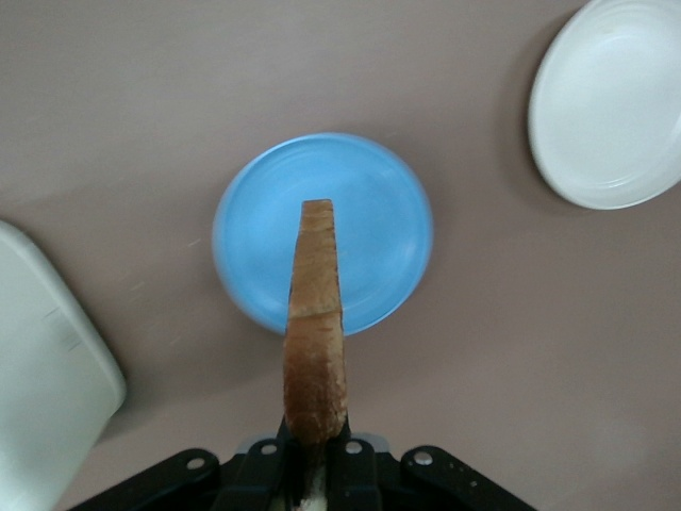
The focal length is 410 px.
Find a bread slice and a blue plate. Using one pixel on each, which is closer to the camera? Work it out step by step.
Bread slice: pixel (315, 398), depth ≈ 11.6 cm
Blue plate: pixel (384, 220), depth ≈ 40.3 cm
Compare the depths: 11.6 < 40.3
Closer: bread slice
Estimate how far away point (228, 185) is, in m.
0.381
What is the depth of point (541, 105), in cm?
37.6
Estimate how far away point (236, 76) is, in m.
0.350
